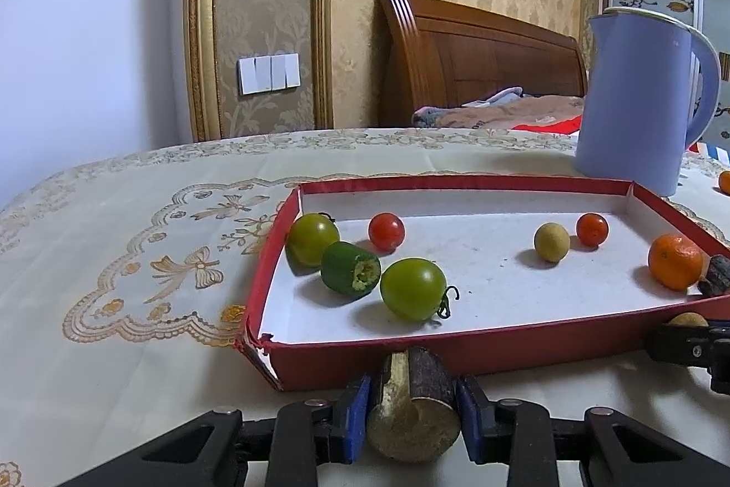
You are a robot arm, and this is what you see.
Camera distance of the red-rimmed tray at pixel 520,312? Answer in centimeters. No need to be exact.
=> 24 cm.
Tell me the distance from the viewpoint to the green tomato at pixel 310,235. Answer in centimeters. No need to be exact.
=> The green tomato at pixel 310,235 sits about 26 cm away.
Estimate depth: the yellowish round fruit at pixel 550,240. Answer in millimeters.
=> Somewhere near 274 mm.
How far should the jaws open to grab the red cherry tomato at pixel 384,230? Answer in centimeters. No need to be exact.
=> 3 cm
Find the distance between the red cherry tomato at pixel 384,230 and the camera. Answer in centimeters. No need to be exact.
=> It's 28 cm away.
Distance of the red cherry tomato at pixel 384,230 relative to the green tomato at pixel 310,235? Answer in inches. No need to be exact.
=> About 2 in apart.
